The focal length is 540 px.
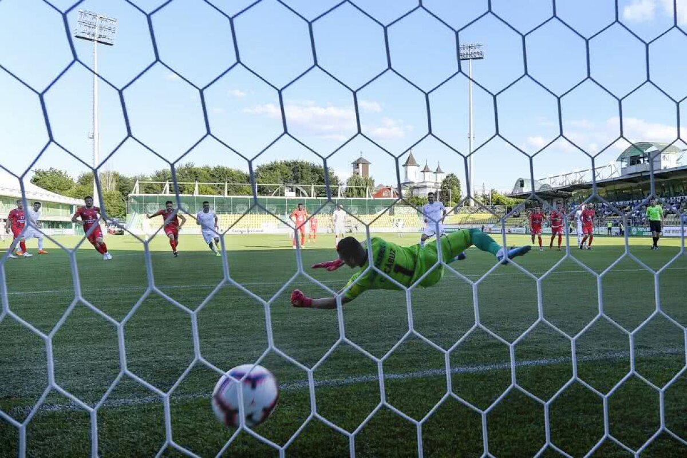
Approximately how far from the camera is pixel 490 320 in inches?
141

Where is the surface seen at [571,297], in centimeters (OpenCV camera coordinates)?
(195, 59, 461)

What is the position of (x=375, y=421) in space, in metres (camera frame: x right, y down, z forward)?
(0.11, 0.66, 1.84)

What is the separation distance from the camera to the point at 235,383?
1.68 metres

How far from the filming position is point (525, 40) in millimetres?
1824

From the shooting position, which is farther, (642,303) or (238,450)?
(642,303)

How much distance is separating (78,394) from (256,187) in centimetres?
121

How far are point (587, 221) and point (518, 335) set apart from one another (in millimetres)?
5838

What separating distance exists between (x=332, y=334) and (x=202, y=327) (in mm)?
856

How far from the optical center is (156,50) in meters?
1.46

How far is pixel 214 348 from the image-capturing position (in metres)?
2.82

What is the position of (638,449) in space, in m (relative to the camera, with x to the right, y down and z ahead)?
(0.89, 0.67, 1.63)

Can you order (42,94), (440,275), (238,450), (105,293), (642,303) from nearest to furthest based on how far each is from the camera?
(42,94) < (238,450) < (440,275) < (642,303) < (105,293)

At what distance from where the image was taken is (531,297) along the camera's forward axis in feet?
15.1

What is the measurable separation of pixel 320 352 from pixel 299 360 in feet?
0.51

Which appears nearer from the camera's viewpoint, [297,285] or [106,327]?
[106,327]

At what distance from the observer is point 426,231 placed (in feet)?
9.09

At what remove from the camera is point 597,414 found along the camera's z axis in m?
1.90

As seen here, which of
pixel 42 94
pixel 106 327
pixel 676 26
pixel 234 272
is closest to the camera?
pixel 42 94

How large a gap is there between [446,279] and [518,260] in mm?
3629

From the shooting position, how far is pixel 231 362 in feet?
8.41

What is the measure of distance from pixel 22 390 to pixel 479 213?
1969 mm
